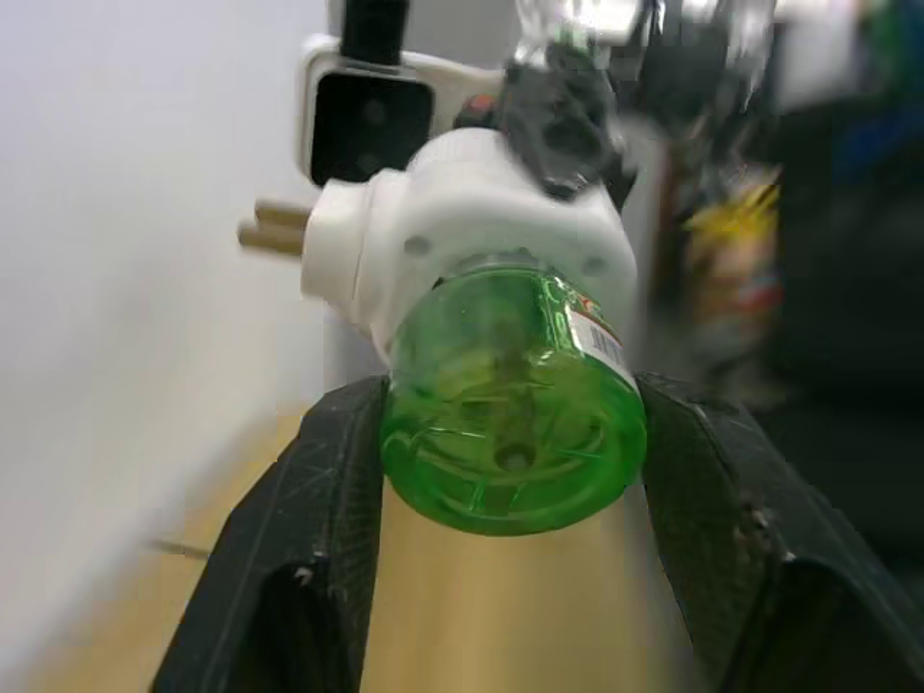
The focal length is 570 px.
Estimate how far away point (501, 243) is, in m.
0.109
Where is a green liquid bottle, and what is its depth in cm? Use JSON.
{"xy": [514, 425], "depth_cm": 8.5}
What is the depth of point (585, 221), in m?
0.109
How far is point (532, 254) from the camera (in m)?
0.110
